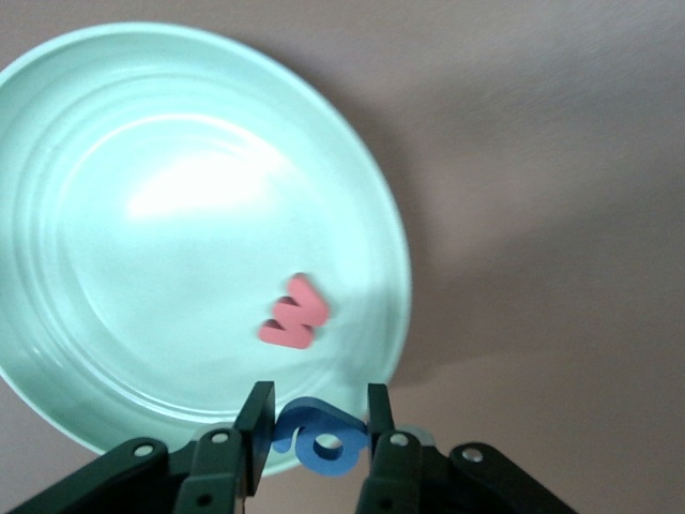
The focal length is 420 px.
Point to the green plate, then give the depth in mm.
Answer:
(128, 139), 178 mm

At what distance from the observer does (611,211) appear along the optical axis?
176mm

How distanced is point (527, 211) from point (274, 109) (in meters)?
0.114

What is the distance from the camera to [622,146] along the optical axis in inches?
6.62

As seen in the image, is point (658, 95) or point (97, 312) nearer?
point (658, 95)

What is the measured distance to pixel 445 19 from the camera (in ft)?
0.525

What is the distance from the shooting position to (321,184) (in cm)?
17.3

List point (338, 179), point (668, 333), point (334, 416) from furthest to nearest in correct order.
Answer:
point (668, 333), point (338, 179), point (334, 416)

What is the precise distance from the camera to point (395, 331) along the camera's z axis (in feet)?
0.557

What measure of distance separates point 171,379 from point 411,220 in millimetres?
146

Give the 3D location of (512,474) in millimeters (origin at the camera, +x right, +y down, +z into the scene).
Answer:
(41, 52, 101)

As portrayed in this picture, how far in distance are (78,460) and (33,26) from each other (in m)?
0.226

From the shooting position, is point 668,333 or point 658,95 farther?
point 668,333

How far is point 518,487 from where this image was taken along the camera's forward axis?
3.78 inches

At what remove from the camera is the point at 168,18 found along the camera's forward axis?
0.552ft

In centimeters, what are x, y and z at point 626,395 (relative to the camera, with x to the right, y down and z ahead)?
(13.7, 6.5, 20.0)

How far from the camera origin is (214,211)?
0.185 m

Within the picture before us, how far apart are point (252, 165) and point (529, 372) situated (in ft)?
0.531
